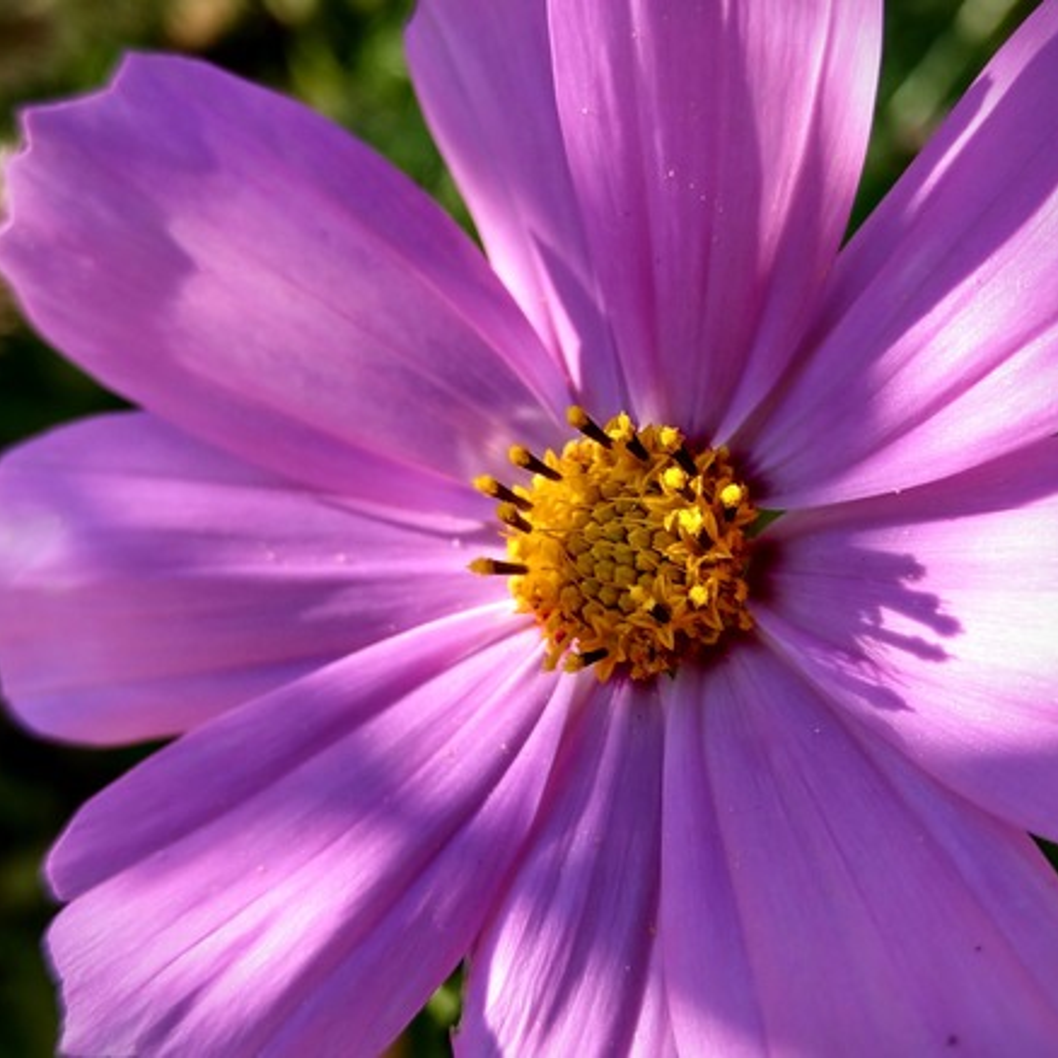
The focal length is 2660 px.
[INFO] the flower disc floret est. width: 0.015 meters
